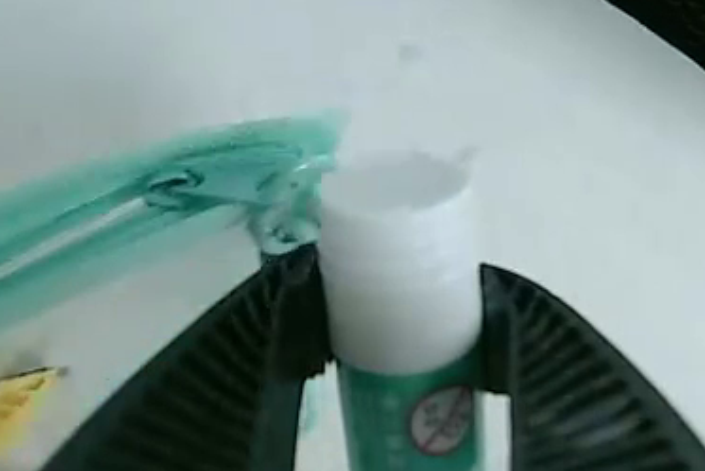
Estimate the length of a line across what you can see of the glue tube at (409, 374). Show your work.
Physical size ≈ 2.1 cm
Endpoints: (338, 380), (477, 370)
Size in pixels = sqrt((477 - 338)^2 + (380 - 370)^2) = 139 px
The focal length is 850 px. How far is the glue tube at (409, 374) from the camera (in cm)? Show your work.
Distance from the camera = focal length * physical size / size in pixels = 850 * 2.1 / 139 = 12.8 cm
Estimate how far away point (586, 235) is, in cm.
44.8
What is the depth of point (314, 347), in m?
0.120
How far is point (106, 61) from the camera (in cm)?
42.3
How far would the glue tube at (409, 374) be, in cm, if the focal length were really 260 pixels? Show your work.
Distance from the camera = focal length * physical size / size in pixels = 260 * 2.1 / 139 = 3.9 cm
